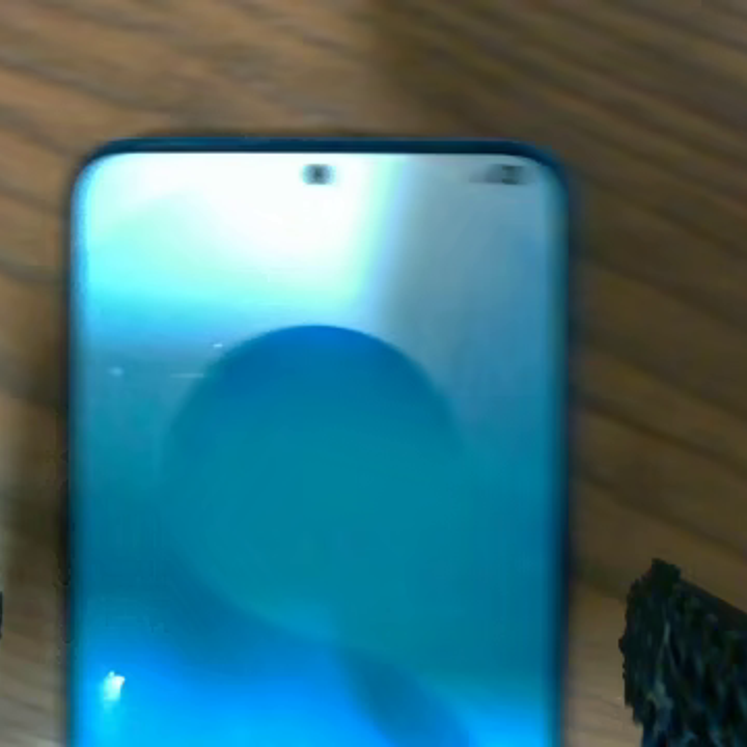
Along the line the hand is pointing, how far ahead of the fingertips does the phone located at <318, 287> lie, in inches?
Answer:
The phone located at <318, 287> is 1.0 in ahead.
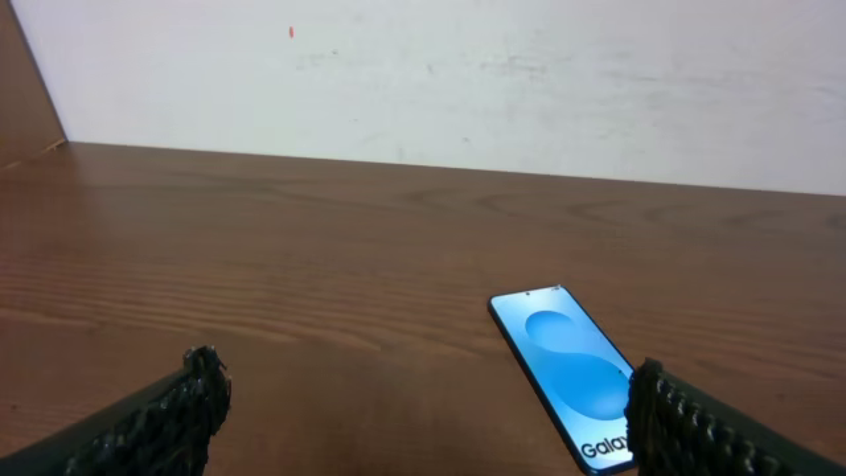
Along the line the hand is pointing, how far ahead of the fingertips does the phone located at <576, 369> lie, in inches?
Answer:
The phone located at <576, 369> is 6.4 in ahead.
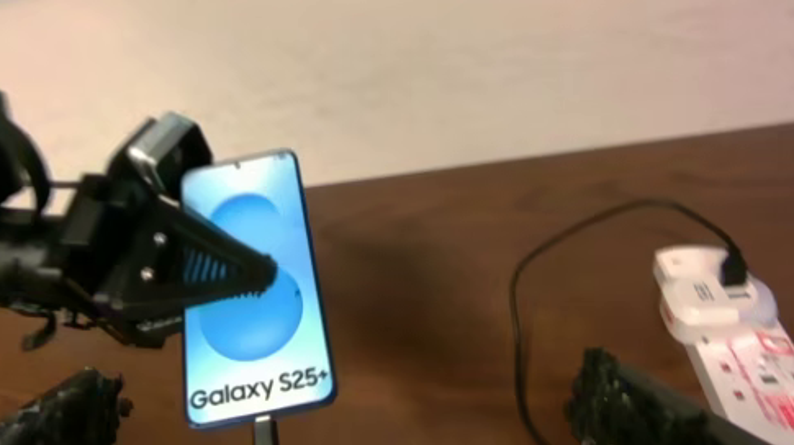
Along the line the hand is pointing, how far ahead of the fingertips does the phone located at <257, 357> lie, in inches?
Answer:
The phone located at <257, 357> is 5.3 in ahead.
